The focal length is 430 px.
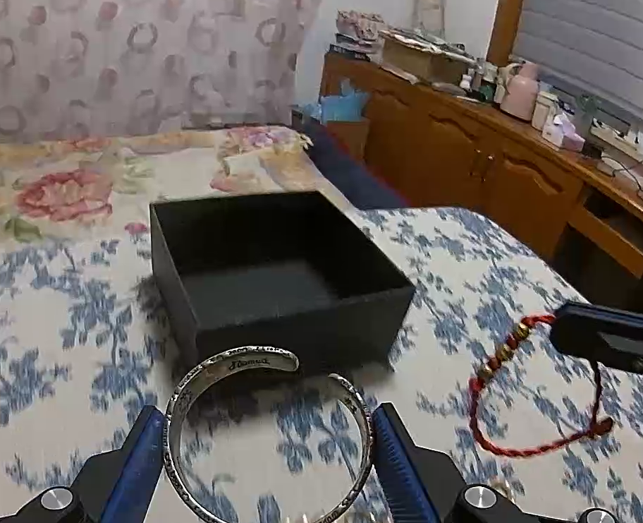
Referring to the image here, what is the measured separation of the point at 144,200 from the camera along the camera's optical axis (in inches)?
37.80

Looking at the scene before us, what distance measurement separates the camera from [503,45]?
1.746 metres

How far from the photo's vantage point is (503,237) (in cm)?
48.5

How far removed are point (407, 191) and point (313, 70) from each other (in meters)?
0.909

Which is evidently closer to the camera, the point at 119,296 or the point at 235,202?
the point at 119,296

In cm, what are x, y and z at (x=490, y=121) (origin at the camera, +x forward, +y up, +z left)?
(145.1, 51.6, -62.4)

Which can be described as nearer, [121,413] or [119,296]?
[121,413]

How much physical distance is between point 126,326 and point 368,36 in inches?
84.28

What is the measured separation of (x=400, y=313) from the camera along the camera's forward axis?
253 mm

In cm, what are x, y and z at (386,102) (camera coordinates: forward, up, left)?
(187.7, 72.3, -30.5)

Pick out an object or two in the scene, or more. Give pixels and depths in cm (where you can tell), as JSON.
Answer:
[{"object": "wooden dresser", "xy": [496, 163], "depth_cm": 145.1}, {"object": "red cord bracelet", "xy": [517, 445]}, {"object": "open black box", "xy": [278, 276], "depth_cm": 32.7}, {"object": "silver cuff bangle", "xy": [193, 491]}]

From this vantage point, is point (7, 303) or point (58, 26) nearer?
point (7, 303)

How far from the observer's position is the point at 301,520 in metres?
0.173

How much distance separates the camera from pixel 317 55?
2.178 metres

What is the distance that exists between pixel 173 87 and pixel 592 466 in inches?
83.08

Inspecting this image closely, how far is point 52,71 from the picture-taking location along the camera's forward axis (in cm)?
152.0

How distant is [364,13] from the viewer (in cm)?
214.6

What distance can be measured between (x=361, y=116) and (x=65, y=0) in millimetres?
1461
